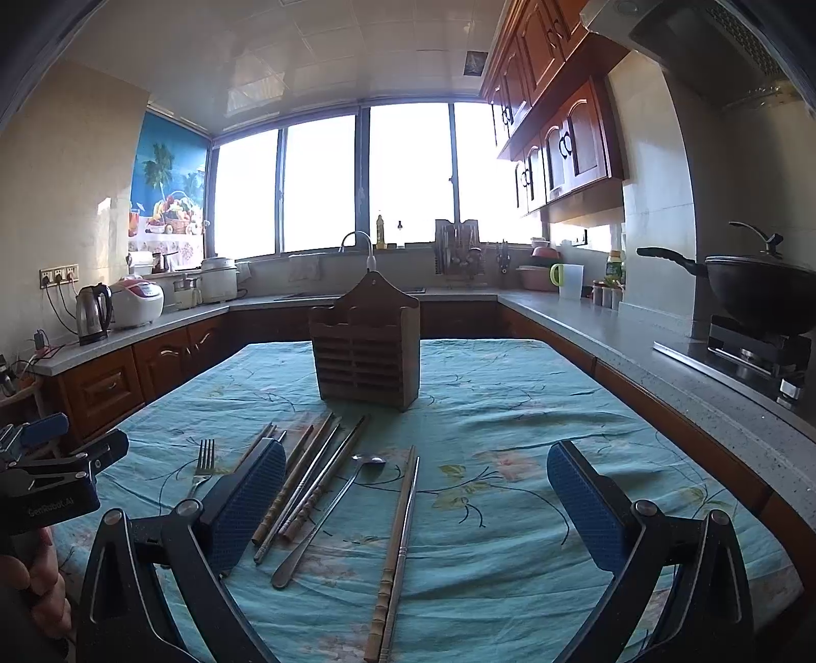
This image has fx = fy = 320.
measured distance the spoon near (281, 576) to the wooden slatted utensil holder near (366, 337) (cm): 30.5
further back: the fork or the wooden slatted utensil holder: wooden slatted utensil holder
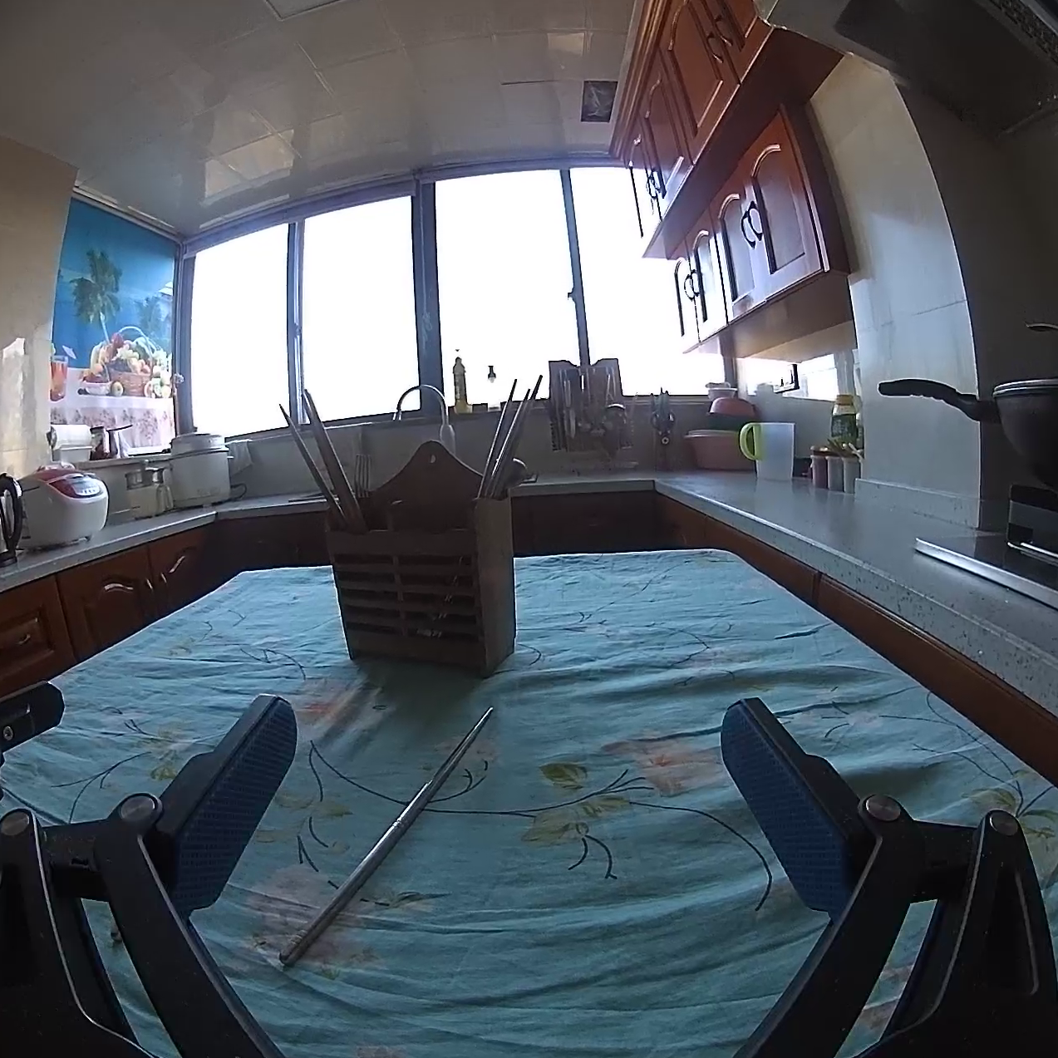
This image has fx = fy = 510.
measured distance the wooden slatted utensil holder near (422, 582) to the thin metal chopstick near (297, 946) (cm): 28.7
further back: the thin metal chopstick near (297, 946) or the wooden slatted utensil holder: wooden slatted utensil holder
